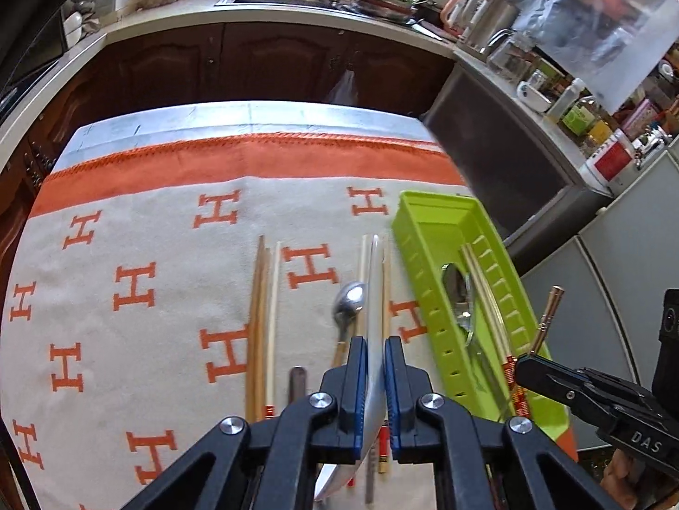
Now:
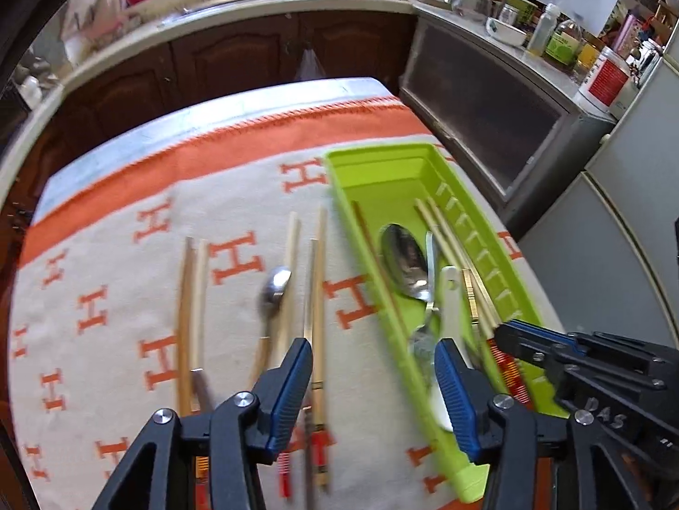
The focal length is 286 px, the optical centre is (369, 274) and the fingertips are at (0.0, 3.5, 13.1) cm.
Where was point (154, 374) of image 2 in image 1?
[217, 367]
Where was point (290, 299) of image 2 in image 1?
[363, 312]
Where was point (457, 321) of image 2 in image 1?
[487, 348]
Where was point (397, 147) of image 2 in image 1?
[453, 199]
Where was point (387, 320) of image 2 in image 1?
[444, 341]
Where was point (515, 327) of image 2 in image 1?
[540, 362]
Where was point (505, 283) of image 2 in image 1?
[521, 321]
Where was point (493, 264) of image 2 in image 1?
[514, 307]
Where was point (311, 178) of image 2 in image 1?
[375, 206]
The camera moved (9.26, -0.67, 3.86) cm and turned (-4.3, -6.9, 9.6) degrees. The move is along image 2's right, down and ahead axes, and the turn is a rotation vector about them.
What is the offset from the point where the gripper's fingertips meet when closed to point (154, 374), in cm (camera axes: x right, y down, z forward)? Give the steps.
In image 1: (217, 367)
Lens distortion: too large to triangulate
Depth by eye ≈ 17.3 cm
Right of the camera ≈ -17.5 cm
Down from the camera ≈ 8.2 cm
From the fingertips = (right, down, depth) − fingertips = (-17.5, 8.2, 17.3) − (0.0, 3.5, 13.1) = (-17.5, 4.7, 4.2) cm
Is that point where the fingertips would close? no
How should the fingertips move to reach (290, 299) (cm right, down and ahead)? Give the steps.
In image 1: (363, 312)
Lens distortion: small
Without the rotation = (363, 312) rotated by (4.3, 6.9, -9.6) degrees = (402, 288)
Disparity in x = 402 − 290 = 112 px
Pixels from centre = 402 − 369 = 33 px
Depth = (focal length × move right − pixels from centre × move ahead) ÷ disparity = (286 × 9.26 − 33 × 3.86) ÷ 112 = (2648.36 − 127.38) ÷ 112 = 2520.98 ÷ 112 = 22.5 cm
Right of the camera ≈ -6.4 cm
Down from the camera ≈ 2.0 cm
From the fingertips = (right, down, depth) − fingertips = (-6.4, 2.0, 22.5) − (0.0, 3.5, 13.1) = (-6.4, -1.5, 9.4) cm
Is that point where the fingertips would close? no
